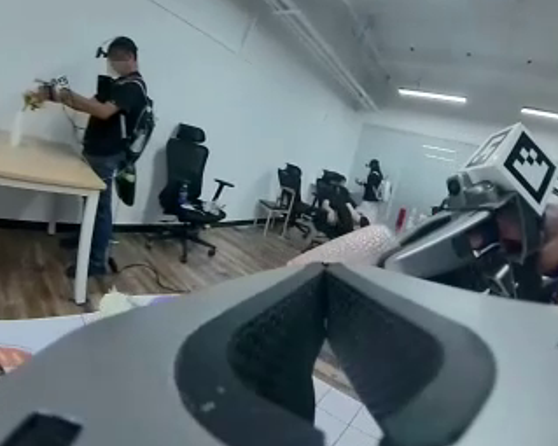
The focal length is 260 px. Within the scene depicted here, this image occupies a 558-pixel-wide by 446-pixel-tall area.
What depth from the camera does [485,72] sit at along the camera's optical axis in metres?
3.414

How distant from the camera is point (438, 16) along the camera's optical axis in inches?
98.98

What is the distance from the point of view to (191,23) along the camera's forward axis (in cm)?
207.3

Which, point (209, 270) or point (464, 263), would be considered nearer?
point (464, 263)

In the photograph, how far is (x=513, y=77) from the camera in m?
3.180

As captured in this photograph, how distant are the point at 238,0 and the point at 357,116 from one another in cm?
416.6

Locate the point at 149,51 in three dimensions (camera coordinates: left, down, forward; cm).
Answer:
(123.0, -143.7, 194.3)

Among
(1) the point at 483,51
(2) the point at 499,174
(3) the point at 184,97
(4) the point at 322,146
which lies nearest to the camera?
(2) the point at 499,174

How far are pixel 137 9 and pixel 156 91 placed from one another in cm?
76.7

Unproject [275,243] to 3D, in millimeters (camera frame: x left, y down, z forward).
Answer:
(47, 281, 3640)

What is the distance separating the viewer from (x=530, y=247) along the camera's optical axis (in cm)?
17.0

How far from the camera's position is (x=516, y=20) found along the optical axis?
6.210 feet

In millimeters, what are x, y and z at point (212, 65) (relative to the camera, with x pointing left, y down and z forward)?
(772, -1636, 2480)

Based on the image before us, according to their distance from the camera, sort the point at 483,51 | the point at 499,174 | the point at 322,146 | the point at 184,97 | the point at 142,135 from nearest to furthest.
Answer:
the point at 499,174
the point at 142,135
the point at 184,97
the point at 483,51
the point at 322,146

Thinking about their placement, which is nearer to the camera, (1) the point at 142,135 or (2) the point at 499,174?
(2) the point at 499,174

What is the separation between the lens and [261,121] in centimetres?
339.6

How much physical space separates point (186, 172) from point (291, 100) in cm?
205.1

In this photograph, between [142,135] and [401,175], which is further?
[401,175]

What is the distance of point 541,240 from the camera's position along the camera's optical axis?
0.170 metres

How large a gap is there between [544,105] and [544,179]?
6.133 m

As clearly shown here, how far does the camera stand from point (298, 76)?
3.582 metres

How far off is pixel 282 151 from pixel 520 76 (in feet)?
14.941

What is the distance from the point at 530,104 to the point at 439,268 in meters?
6.172
